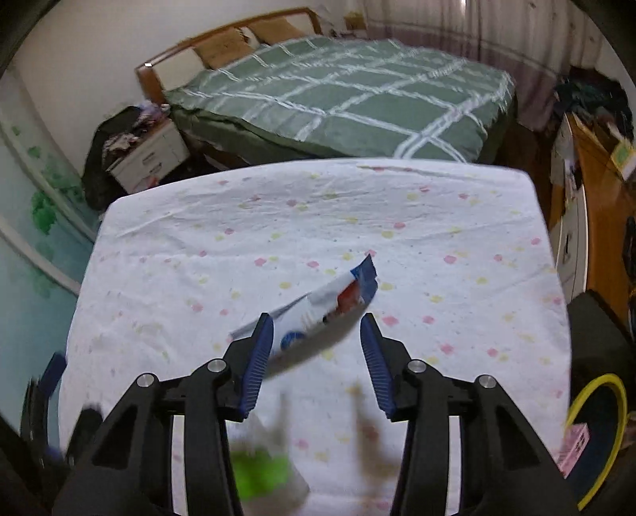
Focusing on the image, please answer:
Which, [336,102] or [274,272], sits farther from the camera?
[336,102]

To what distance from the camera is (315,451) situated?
0.439 feet

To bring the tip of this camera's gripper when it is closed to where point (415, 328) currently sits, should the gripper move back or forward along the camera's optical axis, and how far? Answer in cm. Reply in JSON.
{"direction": "forward", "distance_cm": 3.8}

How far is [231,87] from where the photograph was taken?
114.1 cm

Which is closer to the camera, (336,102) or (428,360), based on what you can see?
(428,360)

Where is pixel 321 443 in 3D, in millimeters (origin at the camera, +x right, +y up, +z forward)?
(4, -129, 136)

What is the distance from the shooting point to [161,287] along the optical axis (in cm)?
22.8

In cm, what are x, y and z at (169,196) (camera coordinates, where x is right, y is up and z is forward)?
(-19.8, 8.6, 28.1)

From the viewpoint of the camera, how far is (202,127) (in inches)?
44.08

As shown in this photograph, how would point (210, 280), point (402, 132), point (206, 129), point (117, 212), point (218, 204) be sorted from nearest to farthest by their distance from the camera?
point (210, 280) < point (218, 204) < point (117, 212) < point (402, 132) < point (206, 129)

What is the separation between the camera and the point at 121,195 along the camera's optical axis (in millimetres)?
1382

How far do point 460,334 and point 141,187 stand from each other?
6.443ft

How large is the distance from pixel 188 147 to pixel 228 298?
1839 mm

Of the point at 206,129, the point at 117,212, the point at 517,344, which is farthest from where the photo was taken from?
the point at 206,129

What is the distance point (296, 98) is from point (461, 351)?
102.7 cm

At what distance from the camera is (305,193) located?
0.777 ft

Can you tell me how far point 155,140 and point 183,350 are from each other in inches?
71.42

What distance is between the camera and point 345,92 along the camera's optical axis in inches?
31.83

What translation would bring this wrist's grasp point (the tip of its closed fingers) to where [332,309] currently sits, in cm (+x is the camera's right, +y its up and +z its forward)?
(1.1, 0.4, 3.1)

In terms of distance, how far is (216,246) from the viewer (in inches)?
9.46

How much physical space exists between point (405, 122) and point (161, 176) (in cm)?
173.2

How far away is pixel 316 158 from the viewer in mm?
681

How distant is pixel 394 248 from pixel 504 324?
0.391ft

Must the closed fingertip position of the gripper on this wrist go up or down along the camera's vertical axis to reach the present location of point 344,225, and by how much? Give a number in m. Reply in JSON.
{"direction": "up", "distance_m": 0.068}

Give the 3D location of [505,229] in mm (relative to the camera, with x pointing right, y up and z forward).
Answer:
(182, 29, 180)

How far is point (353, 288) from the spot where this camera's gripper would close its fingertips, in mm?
48

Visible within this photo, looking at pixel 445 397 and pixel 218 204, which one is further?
pixel 218 204
